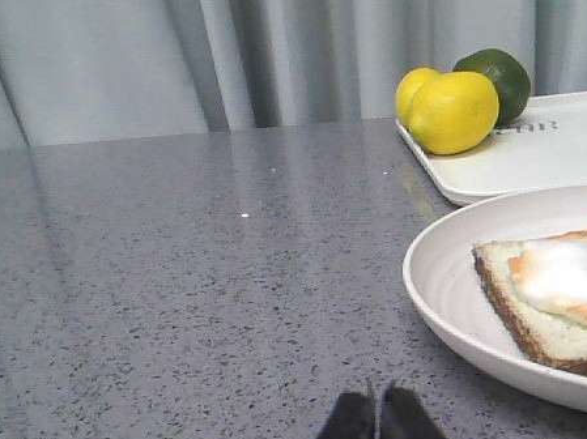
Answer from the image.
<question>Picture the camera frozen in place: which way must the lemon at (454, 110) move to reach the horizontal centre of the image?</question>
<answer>Left.</answer>
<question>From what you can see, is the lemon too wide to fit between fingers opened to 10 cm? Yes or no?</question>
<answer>No.</answer>
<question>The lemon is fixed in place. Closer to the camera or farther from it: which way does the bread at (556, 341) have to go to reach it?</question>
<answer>Farther.</answer>
